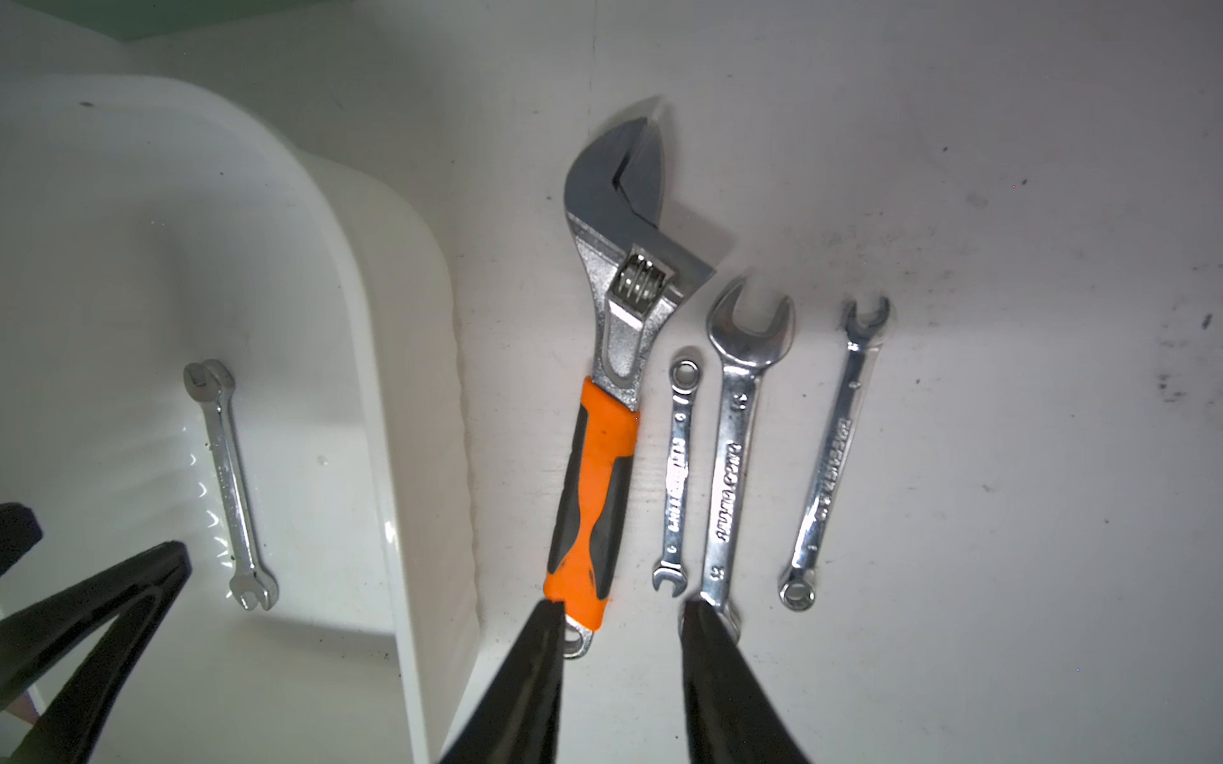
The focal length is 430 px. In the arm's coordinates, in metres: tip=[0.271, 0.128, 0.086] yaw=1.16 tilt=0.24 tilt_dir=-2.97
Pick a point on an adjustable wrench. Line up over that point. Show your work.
Adjustable wrench: at (643, 272)
Spot straight below the gripper: (641, 460)
Offset right in the picture ≈ 0.000 m
Offset up in the picture ≈ 0.070 m
Picture right, in the arm's axes = (cos(yaw), sin(yaw)) = (cos(1.16), sin(1.16)) = (0.399, 0.917)
Picture up, in the arm's axes = (-sin(yaw), cos(yaw)) = (-0.917, 0.399)
Move = offset right × picture right + offset up × picture up = 0.000 × (0.399, 0.917) + 0.070 × (-0.917, 0.399) = (-0.064, 0.028) m
Target = tip + move = (0.271, 0.128) + (-0.064, 0.028) = (0.207, 0.156) m
Distance to move = √((-0.064)² + 0.028²) = 0.070 m
Already lined up (within 0.02 m)? 0.070 ≥ 0.02, so no
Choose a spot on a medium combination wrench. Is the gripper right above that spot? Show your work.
Medium combination wrench: at (864, 335)
Spot straight below the gripper: (641, 460)
Offset right in the picture ≈ 0.075 m
Offset up in the picture ≈ 0.050 m
Picture right, in the arm's axes = (cos(yaw), sin(yaw)) = (cos(1.16), sin(1.16)) = (0.399, 0.917)
Picture up, in the arm's axes = (-sin(yaw), cos(yaw)) = (-0.917, 0.399)
Move = offset right × picture right + offset up × picture up = 0.075 × (0.399, 0.917) + 0.050 × (-0.917, 0.399) = (-0.016, 0.089) m
Target = tip + move = (0.271, 0.128) + (-0.016, 0.089) = (0.255, 0.217) m
Distance to move = √((-0.016)² + 0.089²) = 0.090 m
Lined up (within 0.02 m)? 0.090 ≥ 0.02, so no
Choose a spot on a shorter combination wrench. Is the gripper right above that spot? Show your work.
Shorter combination wrench: at (206, 377)
Spot straight below the gripper: (641, 460)
Offset right in the picture ≈ -0.189 m
Offset up in the picture ≈ 0.026 m
Picture right, in the arm's axes = (cos(yaw), sin(yaw)) = (cos(1.16), sin(1.16)) = (0.399, 0.917)
Picture up, in the arm's axes = (-sin(yaw), cos(yaw)) = (-0.917, 0.399)
Move = offset right × picture right + offset up × picture up = -0.189 × (0.399, 0.917) + 0.026 × (-0.917, 0.399) = (-0.099, -0.163) m
Target = tip + move = (0.271, 0.128) + (-0.099, -0.163) = (0.172, -0.035) m
Distance to move = √((-0.099)² + (-0.163)²) = 0.191 m
Lined up (within 0.02 m)? 0.191 ≥ 0.02, so no
